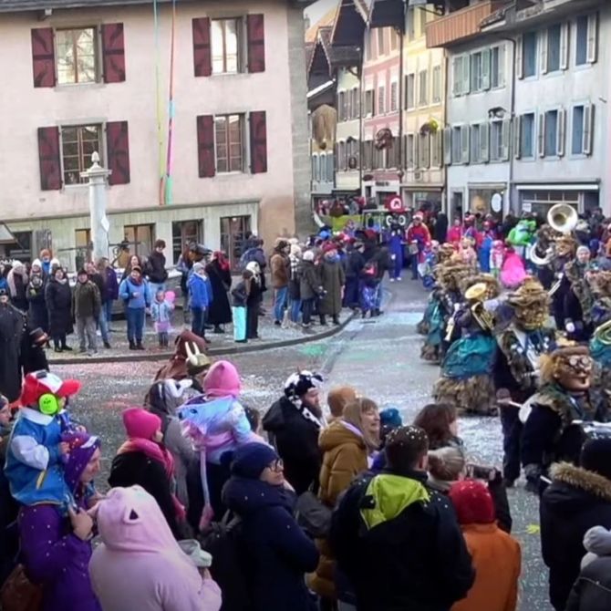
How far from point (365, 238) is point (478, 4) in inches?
787

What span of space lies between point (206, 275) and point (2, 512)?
1498cm

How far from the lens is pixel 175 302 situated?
2577 cm

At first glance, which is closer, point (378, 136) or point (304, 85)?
point (304, 85)

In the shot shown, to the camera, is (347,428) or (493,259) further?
(493,259)

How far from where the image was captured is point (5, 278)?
20.9 meters

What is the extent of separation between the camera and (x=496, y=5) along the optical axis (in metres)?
40.8

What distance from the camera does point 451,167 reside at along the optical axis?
47406 millimetres

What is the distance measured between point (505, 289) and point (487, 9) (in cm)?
2778

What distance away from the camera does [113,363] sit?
1834 centimetres

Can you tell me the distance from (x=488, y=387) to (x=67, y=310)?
889cm

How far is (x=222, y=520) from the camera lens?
5.59m

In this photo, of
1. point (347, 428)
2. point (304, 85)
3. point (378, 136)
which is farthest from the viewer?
point (378, 136)

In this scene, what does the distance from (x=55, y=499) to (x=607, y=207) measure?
103 feet

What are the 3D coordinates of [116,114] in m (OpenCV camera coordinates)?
(-5.43, -5.48, 31.33)

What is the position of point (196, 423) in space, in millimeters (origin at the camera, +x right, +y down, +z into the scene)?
(-642, 696, 6441)

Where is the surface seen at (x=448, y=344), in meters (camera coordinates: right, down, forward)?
(2.00, 0.54, 15.30)

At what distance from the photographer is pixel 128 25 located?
31.1 meters

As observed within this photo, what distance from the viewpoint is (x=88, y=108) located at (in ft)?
102

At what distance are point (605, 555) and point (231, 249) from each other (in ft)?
97.4

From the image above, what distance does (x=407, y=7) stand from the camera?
51.5 meters

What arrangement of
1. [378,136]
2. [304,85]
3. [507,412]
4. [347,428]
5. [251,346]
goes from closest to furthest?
[347,428], [507,412], [251,346], [304,85], [378,136]

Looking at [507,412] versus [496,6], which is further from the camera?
[496,6]
